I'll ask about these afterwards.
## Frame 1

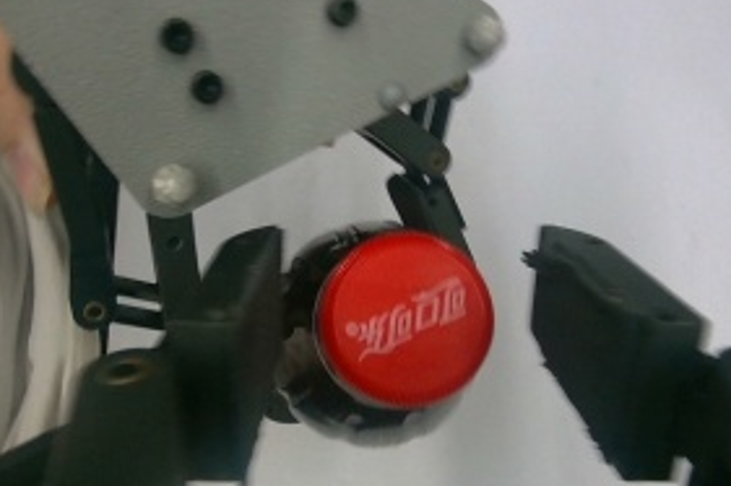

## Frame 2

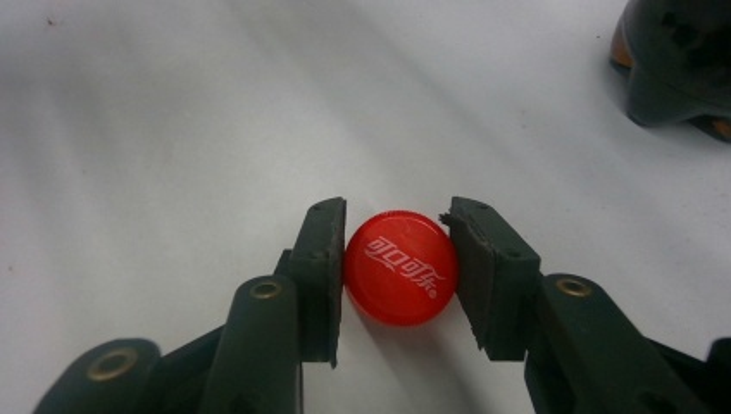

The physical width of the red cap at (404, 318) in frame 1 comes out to 33mm.
